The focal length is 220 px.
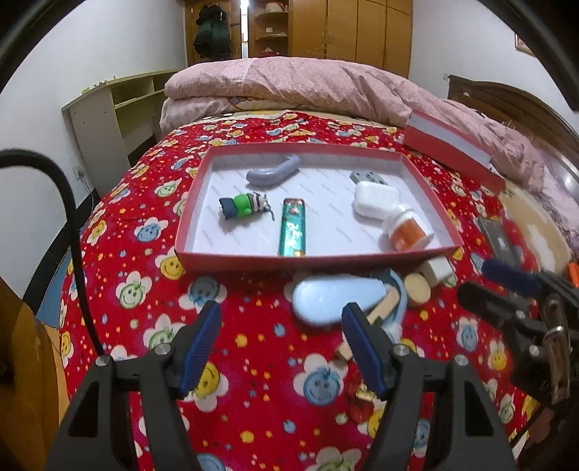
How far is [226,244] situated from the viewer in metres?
0.205

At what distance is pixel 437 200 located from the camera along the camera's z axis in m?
0.218

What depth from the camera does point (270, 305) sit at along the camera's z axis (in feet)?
0.564

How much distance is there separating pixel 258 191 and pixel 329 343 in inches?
7.08

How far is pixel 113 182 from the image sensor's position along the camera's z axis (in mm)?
1060

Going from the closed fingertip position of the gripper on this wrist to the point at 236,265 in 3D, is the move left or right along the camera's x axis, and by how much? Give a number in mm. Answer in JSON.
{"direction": "left", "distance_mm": 34}

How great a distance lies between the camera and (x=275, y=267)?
0.175 m

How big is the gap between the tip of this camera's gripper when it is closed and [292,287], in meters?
0.052

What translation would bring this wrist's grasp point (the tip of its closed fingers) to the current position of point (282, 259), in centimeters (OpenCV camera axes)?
(0.2, -2.6, 3.4)

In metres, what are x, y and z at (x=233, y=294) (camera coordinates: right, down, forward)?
(-0.038, 0.038, 0.177)

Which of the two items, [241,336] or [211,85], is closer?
[241,336]

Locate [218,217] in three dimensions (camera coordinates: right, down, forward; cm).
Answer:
(-6.4, -3.2, 22.5)

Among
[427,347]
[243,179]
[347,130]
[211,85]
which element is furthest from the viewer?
[211,85]

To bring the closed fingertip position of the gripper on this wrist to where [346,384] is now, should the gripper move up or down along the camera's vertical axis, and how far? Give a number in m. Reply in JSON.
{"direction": "down", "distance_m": 0.065}

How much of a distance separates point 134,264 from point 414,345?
270 millimetres

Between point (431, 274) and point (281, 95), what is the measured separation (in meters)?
0.694

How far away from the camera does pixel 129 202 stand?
0.243 metres

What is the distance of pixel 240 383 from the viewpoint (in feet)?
0.444

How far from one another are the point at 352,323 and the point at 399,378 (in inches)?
1.66

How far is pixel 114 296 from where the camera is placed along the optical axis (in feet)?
0.540

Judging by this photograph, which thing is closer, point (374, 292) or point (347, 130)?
point (374, 292)

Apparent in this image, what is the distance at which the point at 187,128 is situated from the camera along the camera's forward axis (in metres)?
0.486

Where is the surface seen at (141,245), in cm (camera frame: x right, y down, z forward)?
(-14.5, -0.2, 20.0)

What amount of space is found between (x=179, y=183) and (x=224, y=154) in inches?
2.79

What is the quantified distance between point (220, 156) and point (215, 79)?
553mm

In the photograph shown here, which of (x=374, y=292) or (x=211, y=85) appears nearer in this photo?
(x=374, y=292)

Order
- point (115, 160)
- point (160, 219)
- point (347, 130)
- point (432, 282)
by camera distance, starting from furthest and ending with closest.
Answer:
1. point (115, 160)
2. point (347, 130)
3. point (160, 219)
4. point (432, 282)
